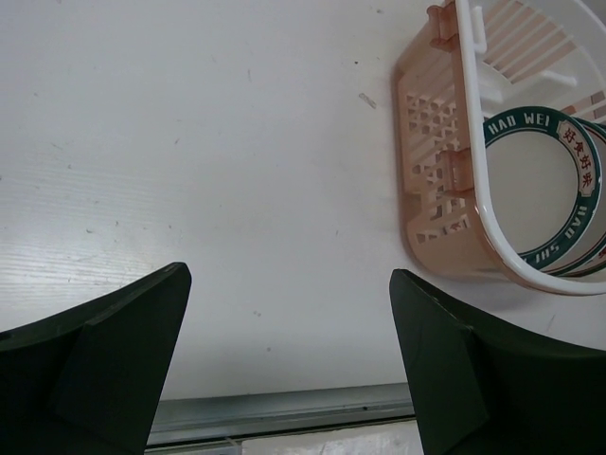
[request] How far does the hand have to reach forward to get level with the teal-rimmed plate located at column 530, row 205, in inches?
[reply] Around 8.1in
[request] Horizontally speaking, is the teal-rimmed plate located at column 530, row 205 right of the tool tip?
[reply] Yep
